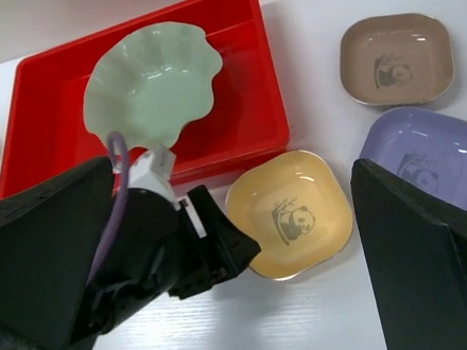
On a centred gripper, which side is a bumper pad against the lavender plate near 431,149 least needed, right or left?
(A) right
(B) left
B
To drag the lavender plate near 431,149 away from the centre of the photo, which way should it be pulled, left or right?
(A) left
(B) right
B
